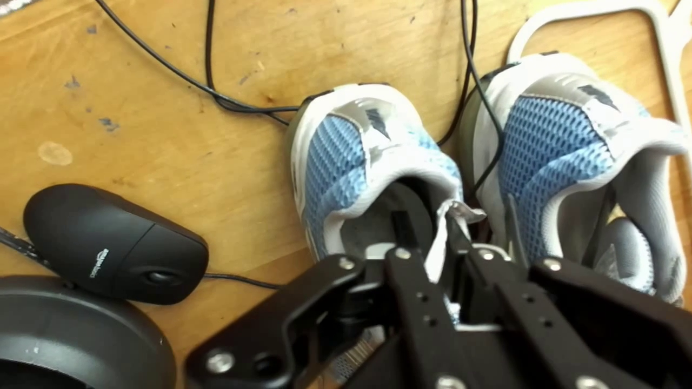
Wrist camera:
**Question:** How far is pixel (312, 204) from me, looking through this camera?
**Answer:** approx. 18.9 centimetres

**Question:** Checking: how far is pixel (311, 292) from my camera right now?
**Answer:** approx. 10.6 centimetres

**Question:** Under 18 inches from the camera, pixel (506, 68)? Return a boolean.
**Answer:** true

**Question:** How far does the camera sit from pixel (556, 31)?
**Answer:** approx. 24.5 centimetres

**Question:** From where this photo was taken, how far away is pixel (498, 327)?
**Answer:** approx. 9.7 centimetres

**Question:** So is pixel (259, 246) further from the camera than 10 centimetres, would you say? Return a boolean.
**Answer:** true

